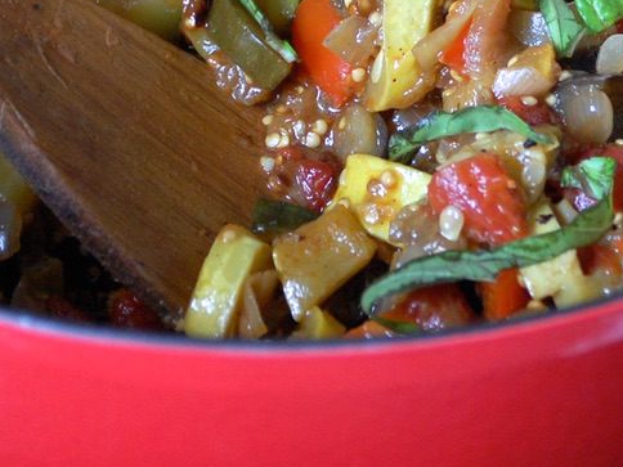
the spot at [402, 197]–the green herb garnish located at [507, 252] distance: 4.3 centimetres
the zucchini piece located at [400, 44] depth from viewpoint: 52.5 centimetres
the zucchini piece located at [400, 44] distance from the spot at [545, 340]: 15.1 centimetres
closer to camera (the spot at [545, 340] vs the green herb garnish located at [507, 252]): the spot at [545, 340]
